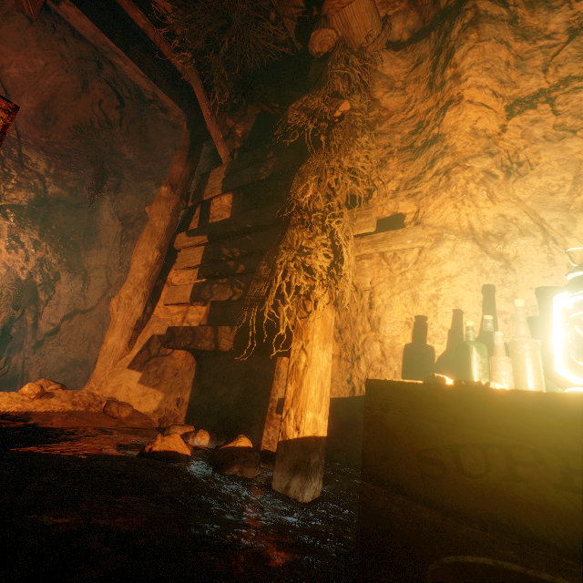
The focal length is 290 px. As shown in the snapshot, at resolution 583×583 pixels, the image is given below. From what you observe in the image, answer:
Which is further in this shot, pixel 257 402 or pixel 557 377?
pixel 257 402

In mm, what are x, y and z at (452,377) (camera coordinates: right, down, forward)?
(1151, 616, 2086)

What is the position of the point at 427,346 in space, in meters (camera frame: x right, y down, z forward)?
(1.02, 0.41, 2.18)

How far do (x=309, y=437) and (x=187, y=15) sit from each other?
4.35 meters

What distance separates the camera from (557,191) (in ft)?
6.54

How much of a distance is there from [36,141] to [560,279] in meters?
7.41

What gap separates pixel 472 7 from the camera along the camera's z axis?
222cm

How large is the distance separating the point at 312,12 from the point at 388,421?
361 cm

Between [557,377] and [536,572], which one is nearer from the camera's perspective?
[536,572]

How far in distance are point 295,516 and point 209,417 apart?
179 centimetres

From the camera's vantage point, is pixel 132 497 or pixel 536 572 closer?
pixel 536 572

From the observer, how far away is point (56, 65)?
4.25 meters

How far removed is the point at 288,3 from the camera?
292cm

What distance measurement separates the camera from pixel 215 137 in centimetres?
400

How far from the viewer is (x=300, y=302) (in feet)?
6.79

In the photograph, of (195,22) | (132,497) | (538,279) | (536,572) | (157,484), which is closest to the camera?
(536,572)

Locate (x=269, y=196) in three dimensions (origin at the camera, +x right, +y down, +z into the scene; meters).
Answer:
(-0.27, -1.17, 3.59)

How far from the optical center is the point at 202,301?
3.54 metres

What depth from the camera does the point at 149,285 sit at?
3689 mm

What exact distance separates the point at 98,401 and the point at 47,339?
5059 millimetres

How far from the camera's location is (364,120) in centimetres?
262

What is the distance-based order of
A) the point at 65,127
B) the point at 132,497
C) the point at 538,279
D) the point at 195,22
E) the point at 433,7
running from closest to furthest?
the point at 132,497 < the point at 538,279 < the point at 433,7 < the point at 195,22 < the point at 65,127

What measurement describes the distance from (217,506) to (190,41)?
16.0 ft
